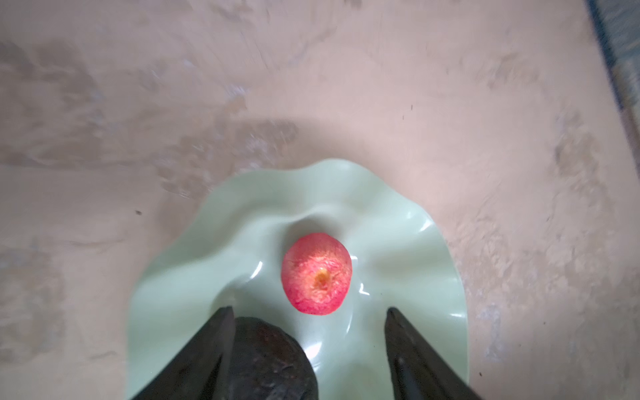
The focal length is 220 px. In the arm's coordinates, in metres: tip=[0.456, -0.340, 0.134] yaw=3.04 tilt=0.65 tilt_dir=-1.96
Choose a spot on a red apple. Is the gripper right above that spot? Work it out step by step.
Red apple: pixel (317, 273)
Going straight down, the gripper lands at: (288, 287)
Gap right in the picture ≈ 0.019 m
Gap up in the picture ≈ 0.009 m
Picture right, in the arm's axes = (cos(yaw), sin(yaw)) = (cos(3.04), sin(3.04)) = (-0.995, 0.101)
Picture up, in the arm's axes = (-sin(yaw), cos(yaw)) = (-0.101, -0.995)
Move = gap right · picture right + gap up · picture up = 0.019 · (-0.995, 0.101) + 0.009 · (-0.101, -0.995) = (-0.020, -0.007) m
Goal = tip + move = (0.456, -0.340) + (-0.020, -0.007) = (0.436, -0.347) m
Distance to move = √((-0.020)² + (-0.007)²) = 0.021 m
Lined up (within 0.02 m)? 0.021 ≥ 0.02, so no
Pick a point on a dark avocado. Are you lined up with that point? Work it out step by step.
Dark avocado: pixel (273, 357)
Going straight down, the gripper lands at: (288, 287)
Gap right in the picture ≈ -0.009 m
Gap up in the picture ≈ -0.038 m
Picture right, in the arm's axes = (cos(yaw), sin(yaw)) = (cos(3.04), sin(3.04)) = (-0.995, 0.101)
Picture up, in the arm's axes = (-sin(yaw), cos(yaw)) = (-0.101, -0.995)
Move = gap right · picture right + gap up · picture up = -0.009 · (-0.995, 0.101) + (-0.038) · (-0.101, -0.995) = (0.013, 0.037) m
Goal = tip + move = (0.456, -0.340) + (0.013, 0.037) = (0.469, -0.303) m
Distance to move = √(0.013² + 0.037²) = 0.039 m
Lined up (within 0.02 m)? 0.039 ≥ 0.02, so no
